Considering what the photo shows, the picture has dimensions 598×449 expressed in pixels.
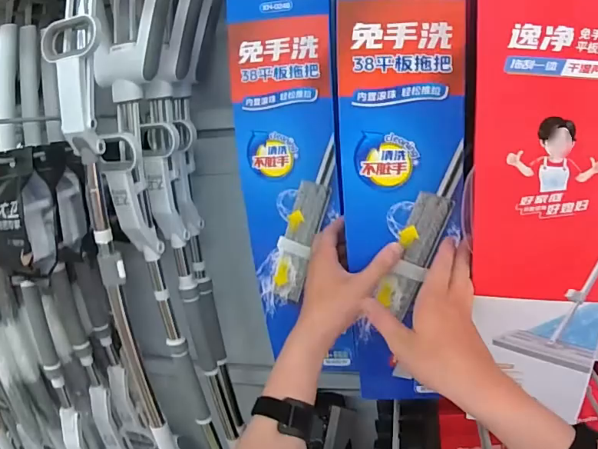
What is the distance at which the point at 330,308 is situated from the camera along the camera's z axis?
0.469 m

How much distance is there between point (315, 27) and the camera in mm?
507

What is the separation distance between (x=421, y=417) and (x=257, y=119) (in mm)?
607

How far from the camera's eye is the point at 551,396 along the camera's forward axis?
750 mm

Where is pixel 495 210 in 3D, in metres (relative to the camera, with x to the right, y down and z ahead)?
(0.175, -0.012, 0.398)

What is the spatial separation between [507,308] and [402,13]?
12.31 inches

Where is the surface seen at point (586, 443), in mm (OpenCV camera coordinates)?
(201, 172, 279)

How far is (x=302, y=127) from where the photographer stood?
21.90 inches

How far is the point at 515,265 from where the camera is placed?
0.415 metres

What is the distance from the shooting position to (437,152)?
0.451 meters

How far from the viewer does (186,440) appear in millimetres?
974

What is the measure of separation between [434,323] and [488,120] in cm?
17.6

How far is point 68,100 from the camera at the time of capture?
52.0 centimetres

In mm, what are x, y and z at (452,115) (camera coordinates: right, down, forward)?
(147, -107, 433)

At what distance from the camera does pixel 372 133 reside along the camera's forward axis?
18.11 inches
